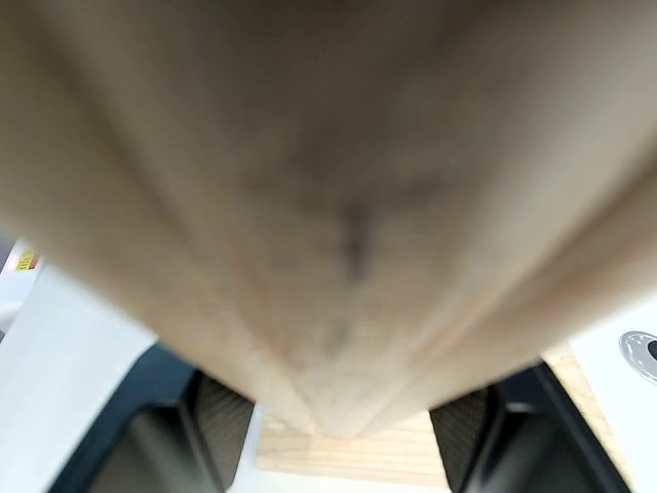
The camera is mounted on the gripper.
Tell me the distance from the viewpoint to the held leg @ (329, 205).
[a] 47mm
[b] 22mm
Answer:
[a]
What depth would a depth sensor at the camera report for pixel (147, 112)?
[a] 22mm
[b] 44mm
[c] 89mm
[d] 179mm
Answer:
[b]
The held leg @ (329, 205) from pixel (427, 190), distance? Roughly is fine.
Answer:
15mm
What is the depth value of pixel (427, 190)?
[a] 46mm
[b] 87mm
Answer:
[a]
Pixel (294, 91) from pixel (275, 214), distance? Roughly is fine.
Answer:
17mm
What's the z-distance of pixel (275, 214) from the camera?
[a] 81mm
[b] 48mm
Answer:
[b]
